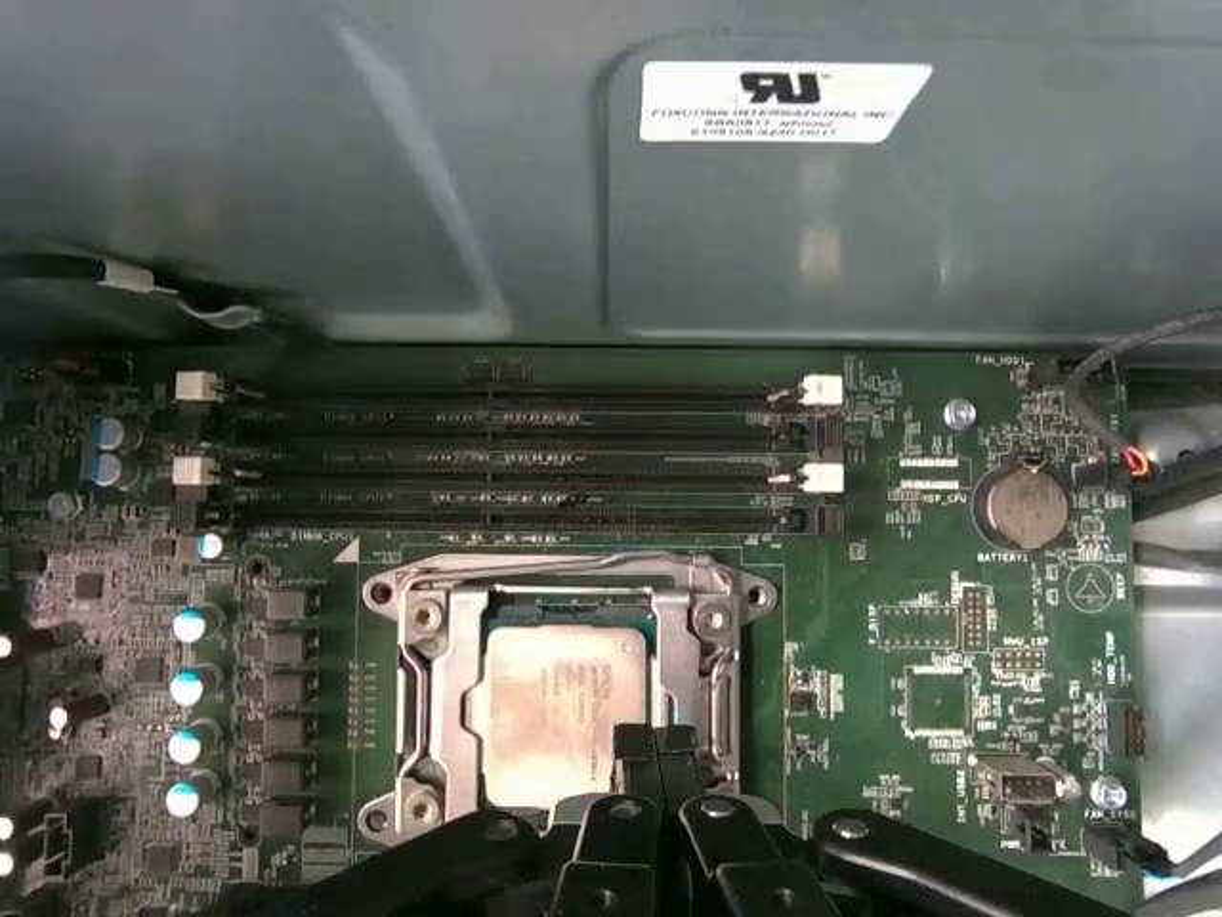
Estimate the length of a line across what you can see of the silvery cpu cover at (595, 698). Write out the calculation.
True size ~ 8.3 cm
Edges: (398, 698), (739, 698)
Size in pixels = 739 - 398 = 341 px
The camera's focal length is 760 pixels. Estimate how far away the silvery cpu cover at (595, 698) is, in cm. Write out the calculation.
Distance from the camera = focal length * true size / size in pixels = 760 * 8.3 / 341 = 18.5 cm
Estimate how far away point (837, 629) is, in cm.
18.9
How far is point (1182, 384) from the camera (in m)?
0.207
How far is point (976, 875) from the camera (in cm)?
9.7
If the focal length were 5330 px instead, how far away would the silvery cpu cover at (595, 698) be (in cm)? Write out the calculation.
Distance from the camera = focal length * true size / size in pixels = 5330 * 8.3 / 341 = 129.7 cm
